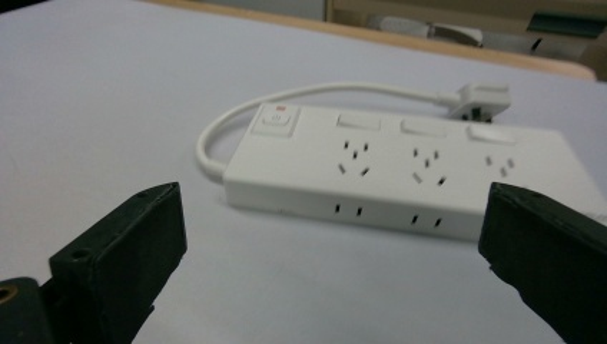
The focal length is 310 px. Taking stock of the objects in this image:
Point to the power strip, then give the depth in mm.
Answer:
(408, 172), 184 mm

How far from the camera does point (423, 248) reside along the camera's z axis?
17.5 cm

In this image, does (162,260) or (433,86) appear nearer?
(162,260)

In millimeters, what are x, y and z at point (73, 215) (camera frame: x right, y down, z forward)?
(-146, 28, 197)

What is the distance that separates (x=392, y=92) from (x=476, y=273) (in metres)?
0.142

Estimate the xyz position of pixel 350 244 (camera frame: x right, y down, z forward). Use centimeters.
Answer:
(2.7, 4.2, 17.8)

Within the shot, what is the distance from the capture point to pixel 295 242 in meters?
0.179

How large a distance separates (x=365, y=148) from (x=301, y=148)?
4.2 centimetres

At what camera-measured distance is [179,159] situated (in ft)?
0.765

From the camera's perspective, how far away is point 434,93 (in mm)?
243

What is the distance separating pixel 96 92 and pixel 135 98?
0.046 metres

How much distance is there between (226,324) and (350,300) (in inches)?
2.39

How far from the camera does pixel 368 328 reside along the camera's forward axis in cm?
14.5

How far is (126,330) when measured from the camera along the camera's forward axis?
6.5cm

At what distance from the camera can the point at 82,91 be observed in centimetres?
31.0

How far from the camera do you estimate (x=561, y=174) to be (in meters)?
0.182

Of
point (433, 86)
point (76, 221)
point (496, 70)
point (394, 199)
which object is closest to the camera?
point (394, 199)

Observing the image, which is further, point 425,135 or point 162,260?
point 425,135
